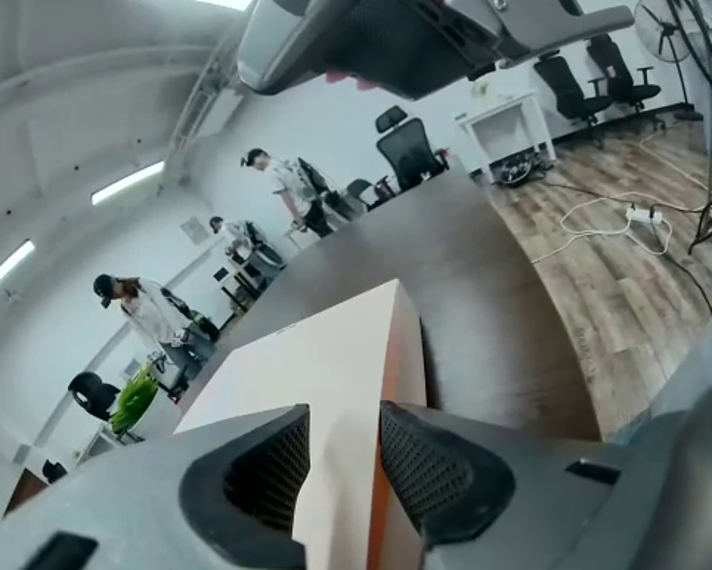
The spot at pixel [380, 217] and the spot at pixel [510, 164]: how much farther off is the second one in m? 1.27
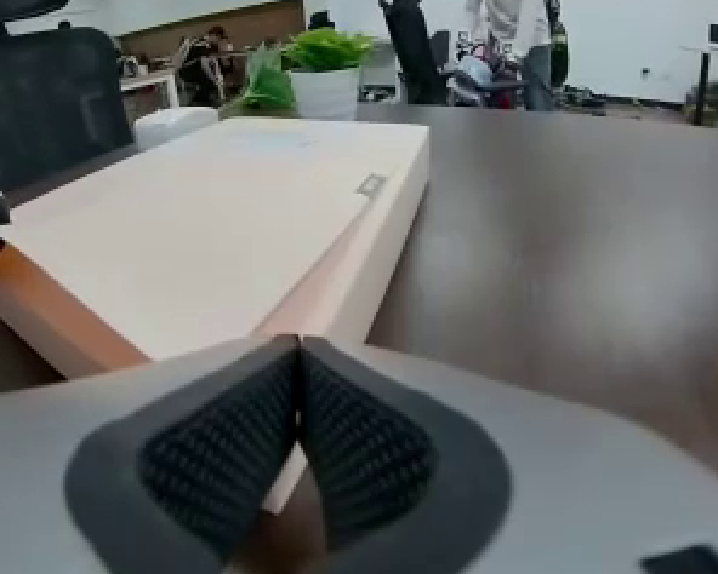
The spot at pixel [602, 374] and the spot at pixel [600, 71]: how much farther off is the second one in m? 3.07
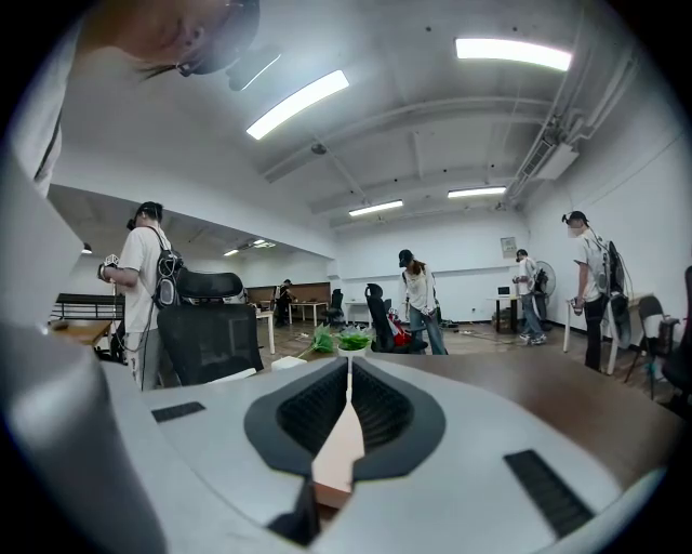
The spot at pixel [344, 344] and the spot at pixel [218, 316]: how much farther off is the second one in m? 0.11
